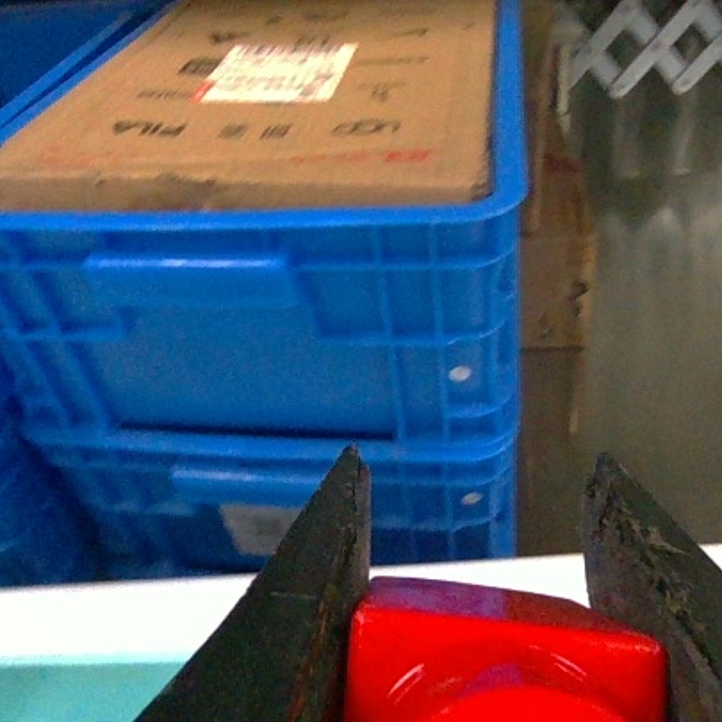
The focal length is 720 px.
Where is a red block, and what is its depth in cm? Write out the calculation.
Position in the image: (496, 662)
Edge pixels: (348, 649), (664, 649)
Apparent size = 664 - 348 = 316 px
Physical size ≈ 3.3 cm
Depth = focal length × physical size / apparent size = 720 × 3.3 / 316 = 7.5 cm
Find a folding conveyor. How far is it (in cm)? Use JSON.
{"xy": [721, 34], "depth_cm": 116.3}
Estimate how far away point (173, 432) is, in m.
0.440
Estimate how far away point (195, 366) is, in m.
0.404
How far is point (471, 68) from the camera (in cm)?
49.1
